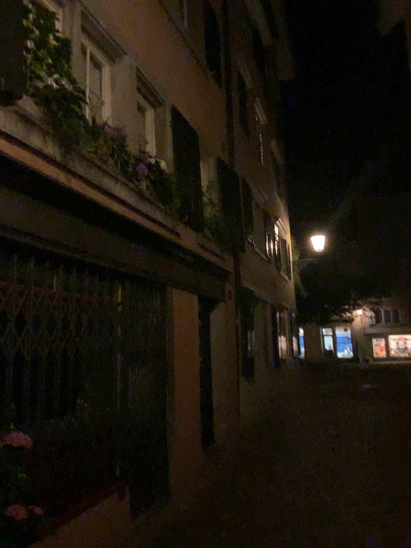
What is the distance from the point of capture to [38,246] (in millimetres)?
2961

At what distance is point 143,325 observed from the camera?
4.52 meters

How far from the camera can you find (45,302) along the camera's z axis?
307 cm

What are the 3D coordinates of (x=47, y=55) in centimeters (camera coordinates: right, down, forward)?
(-110, -149, 319)

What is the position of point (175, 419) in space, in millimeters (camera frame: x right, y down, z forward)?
(-310, 1616, 4867)

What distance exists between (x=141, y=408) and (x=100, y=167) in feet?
7.35

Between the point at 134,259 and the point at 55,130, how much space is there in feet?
4.52

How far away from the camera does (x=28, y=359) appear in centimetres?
288

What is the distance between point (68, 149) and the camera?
3318 millimetres

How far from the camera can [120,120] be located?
4586 mm

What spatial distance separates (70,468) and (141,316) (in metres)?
1.62

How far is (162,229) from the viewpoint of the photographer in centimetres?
457

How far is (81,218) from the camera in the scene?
11.3 feet

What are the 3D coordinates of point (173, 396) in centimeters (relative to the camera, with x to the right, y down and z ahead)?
(-33, 137, 489)

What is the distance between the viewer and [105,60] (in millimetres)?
4488
